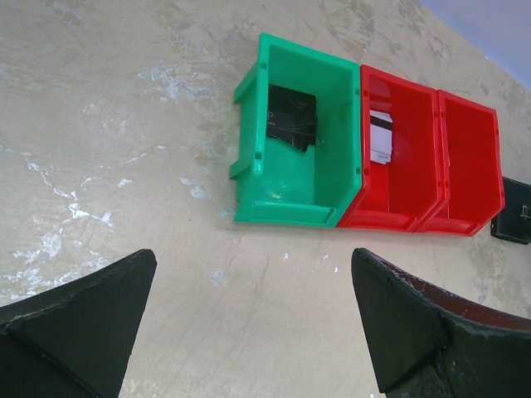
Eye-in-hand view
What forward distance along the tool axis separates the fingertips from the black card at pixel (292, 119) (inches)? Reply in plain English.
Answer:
Counting only the direction the gripper points, the black card at pixel (292, 119) is ahead of the jaw tips by 10.1 in.
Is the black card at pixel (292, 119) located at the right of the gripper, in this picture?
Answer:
yes
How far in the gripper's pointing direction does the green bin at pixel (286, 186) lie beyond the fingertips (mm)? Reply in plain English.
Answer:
The approach-axis offset between the TCP and the green bin at pixel (286, 186) is 194 mm.
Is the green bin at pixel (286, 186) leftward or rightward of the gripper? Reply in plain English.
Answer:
The green bin at pixel (286, 186) lies to the gripper's right.
